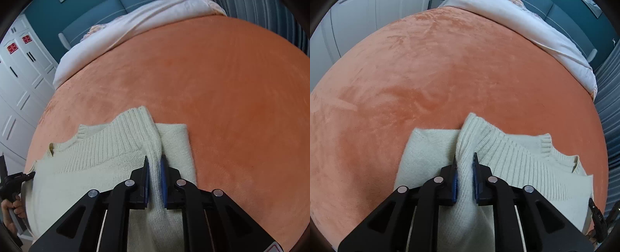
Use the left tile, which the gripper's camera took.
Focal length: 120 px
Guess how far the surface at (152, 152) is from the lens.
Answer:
roughly 12.6 cm
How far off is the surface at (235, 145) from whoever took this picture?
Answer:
roughly 11.9 cm
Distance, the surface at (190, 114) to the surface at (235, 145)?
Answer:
roughly 7.3 cm
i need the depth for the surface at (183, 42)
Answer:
roughly 32.0 cm
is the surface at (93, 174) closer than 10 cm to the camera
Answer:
no
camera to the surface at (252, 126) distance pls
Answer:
roughly 12.0 cm
